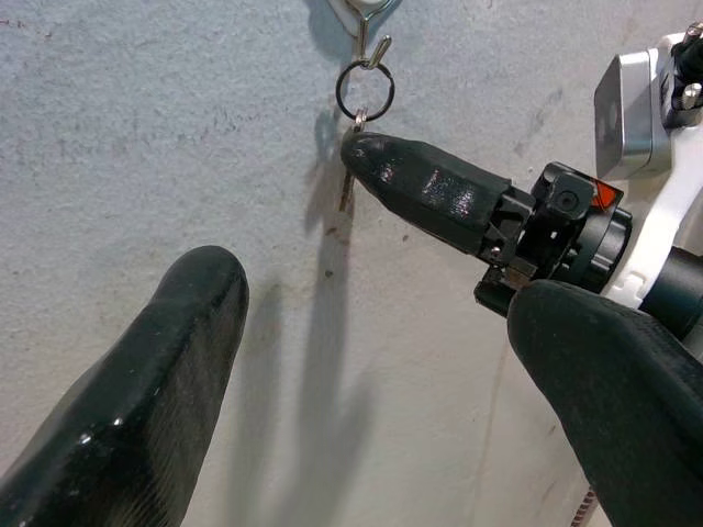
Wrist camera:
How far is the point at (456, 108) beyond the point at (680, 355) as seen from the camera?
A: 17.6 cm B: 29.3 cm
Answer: A
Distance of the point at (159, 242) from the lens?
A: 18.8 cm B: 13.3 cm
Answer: A
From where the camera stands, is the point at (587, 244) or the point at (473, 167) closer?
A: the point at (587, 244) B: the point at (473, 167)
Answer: A
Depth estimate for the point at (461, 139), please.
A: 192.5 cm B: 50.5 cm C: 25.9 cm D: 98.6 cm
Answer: C
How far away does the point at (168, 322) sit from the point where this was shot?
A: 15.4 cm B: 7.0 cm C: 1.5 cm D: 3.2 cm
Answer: B
